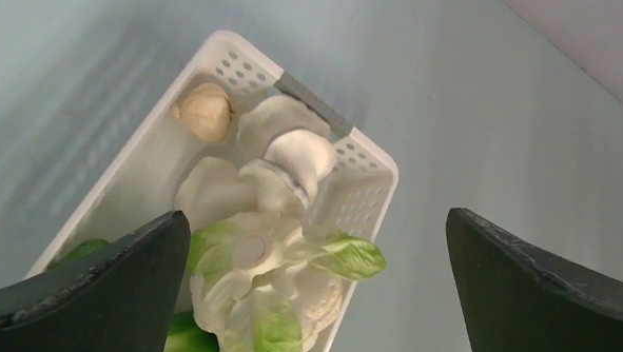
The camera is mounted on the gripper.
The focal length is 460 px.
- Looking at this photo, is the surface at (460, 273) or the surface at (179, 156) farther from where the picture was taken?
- the surface at (179, 156)
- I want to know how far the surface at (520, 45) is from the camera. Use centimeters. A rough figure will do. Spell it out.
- seventy-one centimetres
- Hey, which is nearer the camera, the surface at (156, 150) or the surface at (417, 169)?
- the surface at (156, 150)
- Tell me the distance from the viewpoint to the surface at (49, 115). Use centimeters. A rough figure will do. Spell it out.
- thirty-six centimetres
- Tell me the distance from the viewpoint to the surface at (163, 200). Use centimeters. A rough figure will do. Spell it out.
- thirty-nine centimetres
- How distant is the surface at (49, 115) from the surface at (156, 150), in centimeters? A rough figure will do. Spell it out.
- nine centimetres
